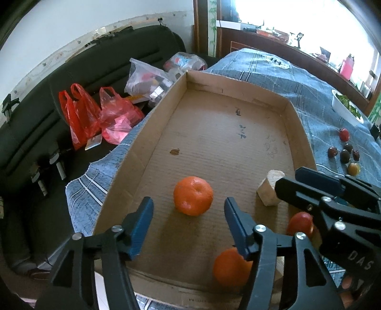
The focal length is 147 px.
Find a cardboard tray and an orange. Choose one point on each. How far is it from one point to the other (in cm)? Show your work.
Cardboard tray: at (157, 134), depth: about 17.4 cm
Orange: at (193, 199), depth: about 11.2 cm
Offset across the image: about 7.5 cm
Depth offset = 17.4 - 11.2 = 6.2 cm
Straight-line distance = sqrt(offset across the image^2 + depth offset^2) = sqrt(7.5^2 + 6.2^2) = 9.7 cm
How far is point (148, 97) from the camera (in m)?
0.705
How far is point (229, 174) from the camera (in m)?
0.160
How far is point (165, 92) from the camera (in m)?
0.682
